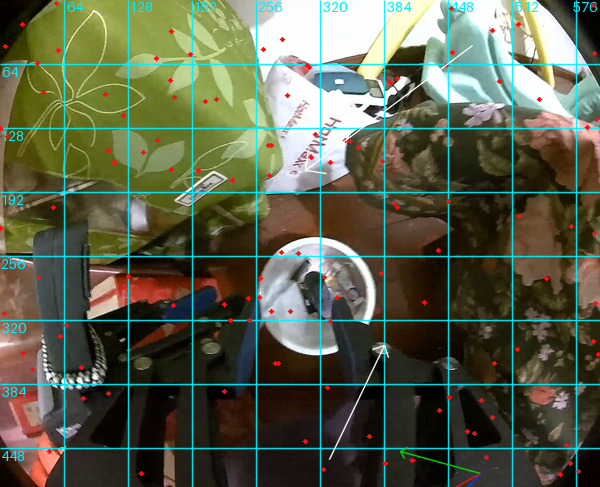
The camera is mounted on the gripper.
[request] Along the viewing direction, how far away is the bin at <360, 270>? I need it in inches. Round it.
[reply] 13 in
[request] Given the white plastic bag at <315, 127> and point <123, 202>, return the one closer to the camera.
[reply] point <123, 202>
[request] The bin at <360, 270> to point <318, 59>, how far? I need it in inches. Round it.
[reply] 23 in
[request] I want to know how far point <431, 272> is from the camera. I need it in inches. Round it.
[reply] 18 in
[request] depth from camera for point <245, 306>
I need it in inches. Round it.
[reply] 4 in
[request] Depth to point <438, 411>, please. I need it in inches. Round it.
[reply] 2 in
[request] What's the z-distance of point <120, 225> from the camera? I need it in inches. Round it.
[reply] 10 in
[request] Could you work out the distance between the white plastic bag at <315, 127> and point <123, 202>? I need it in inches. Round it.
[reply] 14 in
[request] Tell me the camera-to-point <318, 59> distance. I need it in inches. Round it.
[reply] 19 in
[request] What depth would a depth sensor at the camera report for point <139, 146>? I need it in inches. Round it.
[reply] 5 in
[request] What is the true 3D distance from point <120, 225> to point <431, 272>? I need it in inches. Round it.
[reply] 23 in
